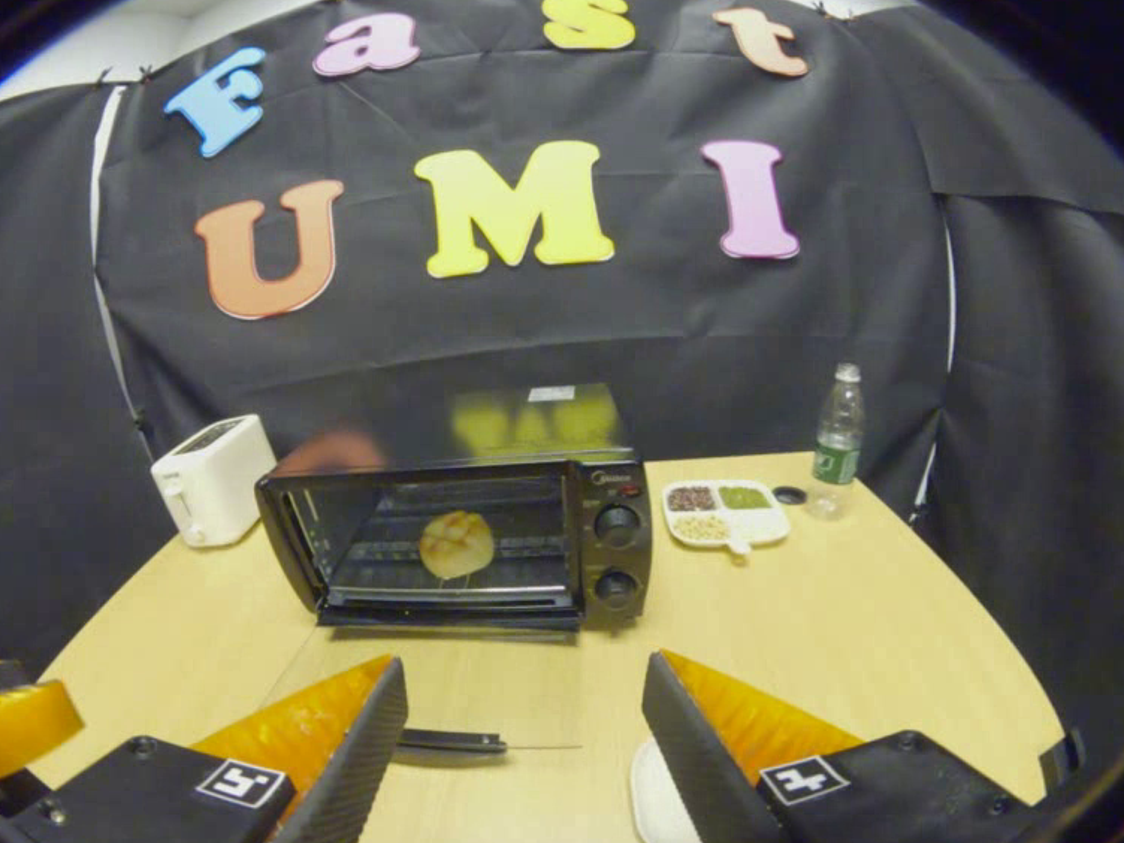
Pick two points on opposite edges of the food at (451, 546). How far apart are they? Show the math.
Real size ≈ 7.9 cm
Edge pixels: (421, 562), (490, 528)
Size in pixels = √((490 − 421)² + (562 − 528)²) = 77 px
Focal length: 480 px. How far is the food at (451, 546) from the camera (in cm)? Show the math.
Depth = focal length × real size / size in pixels = 480 × 7.9 / 77 = 49.2 cm
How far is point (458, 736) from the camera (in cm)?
29.1
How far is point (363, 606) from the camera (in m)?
0.45
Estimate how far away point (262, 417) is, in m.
0.85
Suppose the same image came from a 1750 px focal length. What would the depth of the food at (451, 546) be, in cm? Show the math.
Depth = focal length × real size / size in pixels = 1750 × 7.9 / 77 = 179.5 cm
